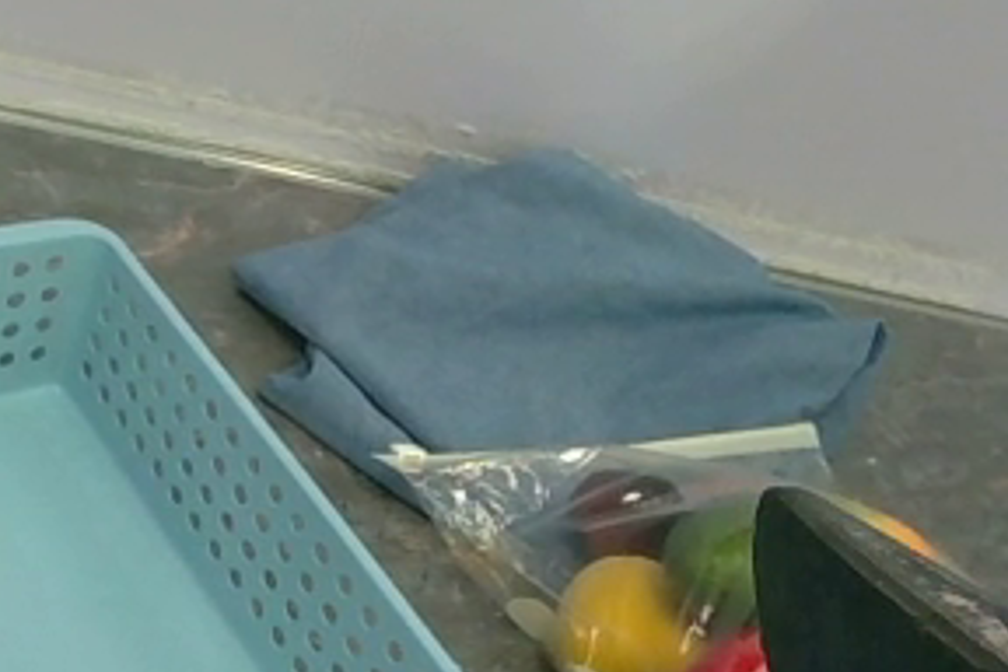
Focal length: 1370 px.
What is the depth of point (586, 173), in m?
0.78
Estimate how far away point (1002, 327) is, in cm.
94.2
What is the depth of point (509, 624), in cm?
58.2
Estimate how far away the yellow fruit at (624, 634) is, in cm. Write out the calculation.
Real span ~ 4.4 cm
Endpoints: (589, 670), (670, 589)
Apparent span = sqrt((670 - 589)**2 + (670 - 589)**2) = 115 px
Distance = focal length * real span / apparent span = 1370 * 4.4 / 115 = 52.4 cm
